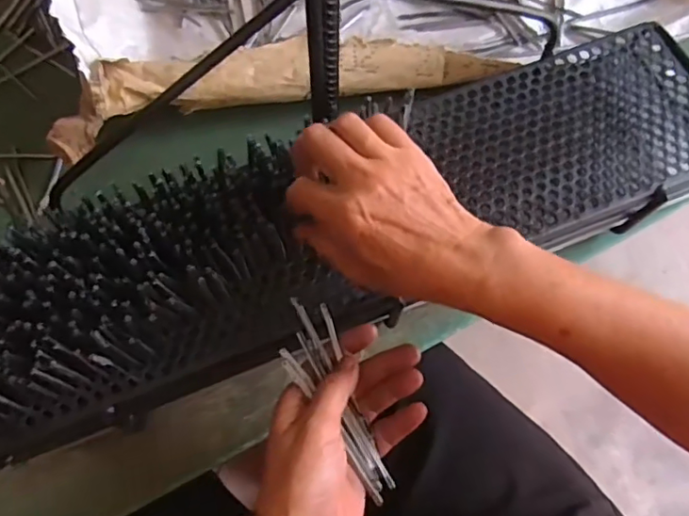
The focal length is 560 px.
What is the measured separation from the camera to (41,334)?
33.9cm

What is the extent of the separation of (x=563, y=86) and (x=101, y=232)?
377 millimetres

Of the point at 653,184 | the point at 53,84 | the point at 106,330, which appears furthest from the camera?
the point at 53,84

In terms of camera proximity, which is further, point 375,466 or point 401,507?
point 401,507

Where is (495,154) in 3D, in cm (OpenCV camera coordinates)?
(11.7, -8.1, 44.0)

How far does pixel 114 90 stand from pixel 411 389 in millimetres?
368

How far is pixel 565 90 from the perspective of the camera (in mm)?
461

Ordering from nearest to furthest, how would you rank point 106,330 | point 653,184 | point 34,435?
point 106,330 → point 34,435 → point 653,184

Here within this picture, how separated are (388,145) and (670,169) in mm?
257

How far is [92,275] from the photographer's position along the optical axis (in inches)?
13.81

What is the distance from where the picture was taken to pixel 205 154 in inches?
21.30

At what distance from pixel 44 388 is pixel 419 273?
24.5cm

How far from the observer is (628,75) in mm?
466

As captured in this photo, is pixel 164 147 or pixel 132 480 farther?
pixel 164 147

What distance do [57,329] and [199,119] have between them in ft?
0.874

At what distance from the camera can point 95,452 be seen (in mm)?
435

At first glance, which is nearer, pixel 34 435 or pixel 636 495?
pixel 34 435

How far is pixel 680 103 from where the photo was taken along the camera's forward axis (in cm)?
45.8

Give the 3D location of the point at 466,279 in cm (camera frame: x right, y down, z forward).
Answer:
(6.4, 1.1, 30.4)

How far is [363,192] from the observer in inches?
11.88

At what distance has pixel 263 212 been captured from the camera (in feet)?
1.222

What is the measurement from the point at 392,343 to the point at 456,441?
96 millimetres

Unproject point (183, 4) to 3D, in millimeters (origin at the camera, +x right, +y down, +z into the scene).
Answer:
(-174, -274, 581)
